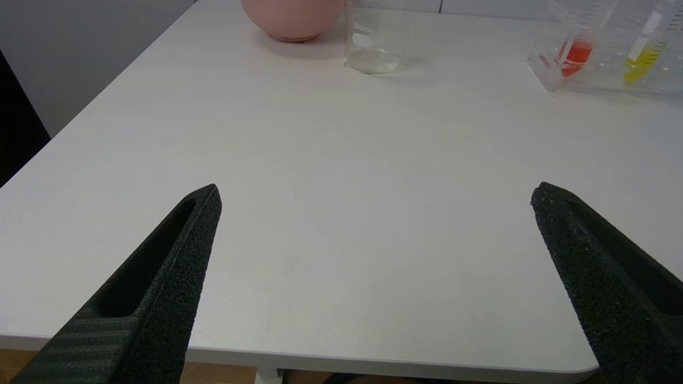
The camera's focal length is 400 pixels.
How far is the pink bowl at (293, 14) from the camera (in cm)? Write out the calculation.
Actual size ≈ 11.3 cm
Edges: (248, 16), (338, 16)
Size in pixels = 338 - 248 = 90 px
Distance = focal length · actual size / size in pixels = 400 · 11.3 / 90 = 50.2 cm
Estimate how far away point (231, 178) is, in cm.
31.8
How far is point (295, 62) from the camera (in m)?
0.477
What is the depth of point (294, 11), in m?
0.470
